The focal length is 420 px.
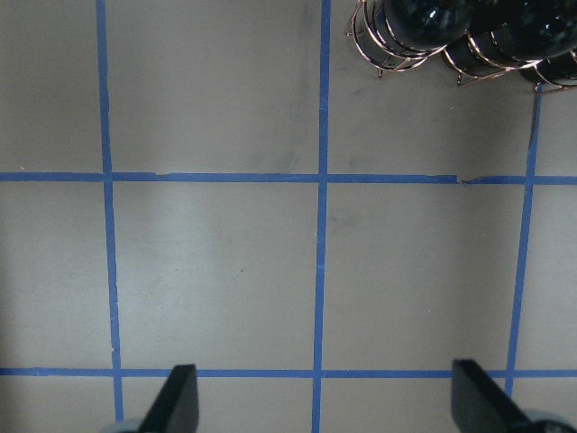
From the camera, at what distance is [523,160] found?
0.47 metres

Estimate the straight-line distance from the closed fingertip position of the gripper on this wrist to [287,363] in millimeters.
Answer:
370

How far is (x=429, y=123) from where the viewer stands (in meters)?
0.47

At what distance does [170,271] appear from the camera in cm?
49.0

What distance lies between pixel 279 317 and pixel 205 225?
0.14 m

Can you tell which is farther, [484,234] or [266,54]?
[484,234]

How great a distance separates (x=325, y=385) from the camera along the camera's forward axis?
0.51 metres

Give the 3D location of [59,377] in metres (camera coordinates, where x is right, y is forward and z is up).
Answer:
(-0.287, 0.508, -0.201)

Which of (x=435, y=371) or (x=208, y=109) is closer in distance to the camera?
(x=208, y=109)

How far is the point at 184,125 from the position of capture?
464 mm

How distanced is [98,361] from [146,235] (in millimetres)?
169

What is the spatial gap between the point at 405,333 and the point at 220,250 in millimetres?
243

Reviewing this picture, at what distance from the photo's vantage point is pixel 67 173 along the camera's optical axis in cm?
47.1

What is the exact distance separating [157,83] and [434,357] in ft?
1.50

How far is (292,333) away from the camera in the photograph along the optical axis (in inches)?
19.78

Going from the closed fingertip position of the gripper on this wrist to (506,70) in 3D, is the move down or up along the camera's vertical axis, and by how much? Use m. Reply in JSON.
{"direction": "up", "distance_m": 0.186}

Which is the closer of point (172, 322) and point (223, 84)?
point (223, 84)

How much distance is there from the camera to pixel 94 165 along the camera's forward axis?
47.0 cm

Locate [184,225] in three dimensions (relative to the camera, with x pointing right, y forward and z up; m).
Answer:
(-0.127, 0.481, -0.014)

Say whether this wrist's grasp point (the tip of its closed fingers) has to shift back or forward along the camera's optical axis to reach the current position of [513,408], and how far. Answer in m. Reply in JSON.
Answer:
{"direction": "back", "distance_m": 0.047}

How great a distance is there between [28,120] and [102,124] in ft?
0.27

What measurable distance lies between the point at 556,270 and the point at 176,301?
17.86 inches

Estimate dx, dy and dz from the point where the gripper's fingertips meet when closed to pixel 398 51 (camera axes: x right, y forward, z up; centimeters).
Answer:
(7.7, 18.9, 19.6)

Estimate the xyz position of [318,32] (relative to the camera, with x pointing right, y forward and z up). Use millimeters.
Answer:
(27, 451, 196)

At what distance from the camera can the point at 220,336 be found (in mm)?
502
